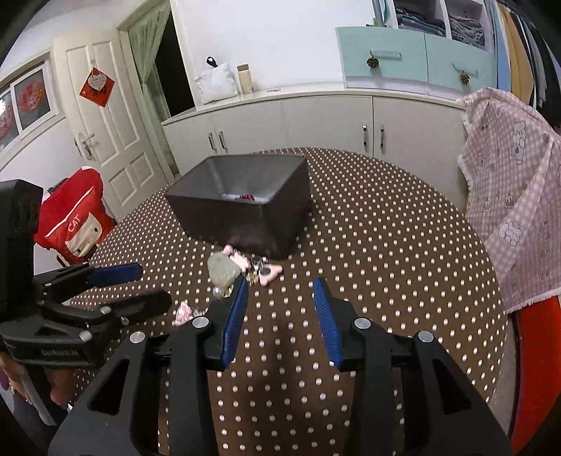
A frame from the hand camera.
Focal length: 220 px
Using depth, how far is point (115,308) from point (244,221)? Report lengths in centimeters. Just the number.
12.6

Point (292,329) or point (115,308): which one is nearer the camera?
point (115,308)

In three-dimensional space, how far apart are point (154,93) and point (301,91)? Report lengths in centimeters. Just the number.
191.6

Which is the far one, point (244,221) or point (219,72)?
point (219,72)

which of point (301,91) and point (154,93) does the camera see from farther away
point (154,93)

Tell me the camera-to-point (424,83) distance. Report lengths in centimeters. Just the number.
58.3

